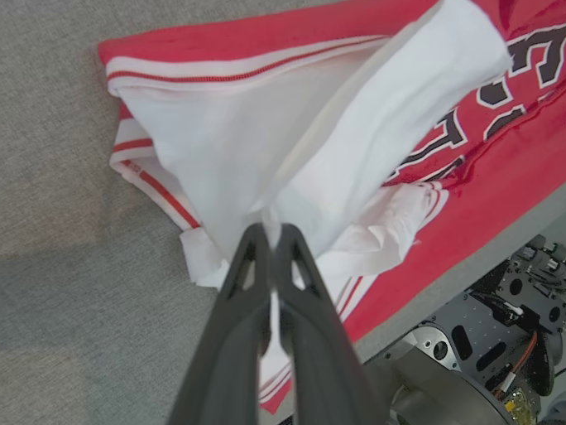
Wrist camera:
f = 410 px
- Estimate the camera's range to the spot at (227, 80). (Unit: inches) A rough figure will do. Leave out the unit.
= 7
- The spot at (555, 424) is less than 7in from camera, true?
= No
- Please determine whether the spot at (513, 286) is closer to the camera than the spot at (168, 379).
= No
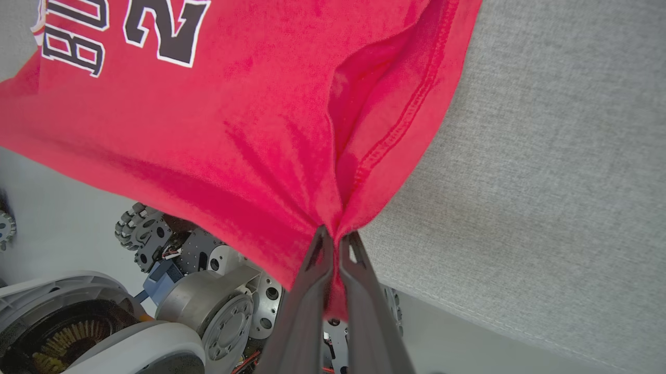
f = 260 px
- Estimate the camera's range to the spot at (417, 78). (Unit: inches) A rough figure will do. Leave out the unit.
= 5
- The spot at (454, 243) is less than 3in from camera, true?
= No
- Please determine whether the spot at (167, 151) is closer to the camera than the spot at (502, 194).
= No
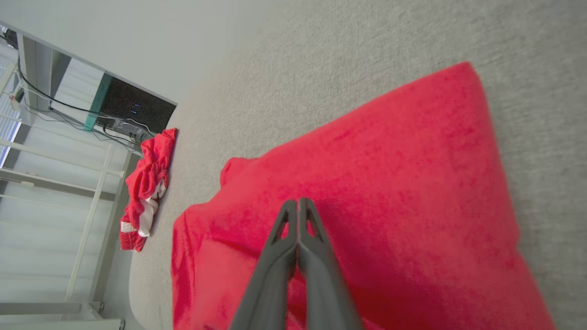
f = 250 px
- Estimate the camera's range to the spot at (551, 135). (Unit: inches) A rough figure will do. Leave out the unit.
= 3
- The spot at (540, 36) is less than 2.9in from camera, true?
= No
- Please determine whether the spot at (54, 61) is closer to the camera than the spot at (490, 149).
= No
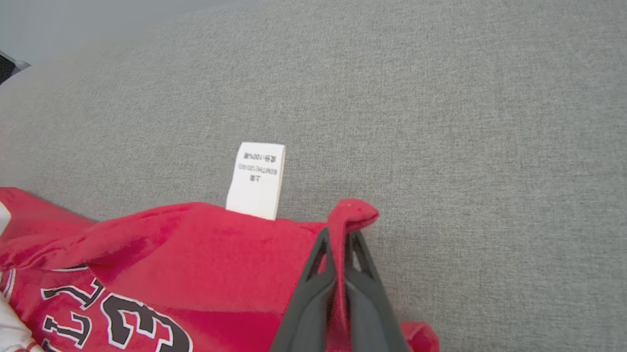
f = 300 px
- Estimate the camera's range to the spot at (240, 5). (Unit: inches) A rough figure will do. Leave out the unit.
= 14
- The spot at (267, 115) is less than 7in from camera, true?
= No
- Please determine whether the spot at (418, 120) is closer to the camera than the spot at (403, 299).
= No
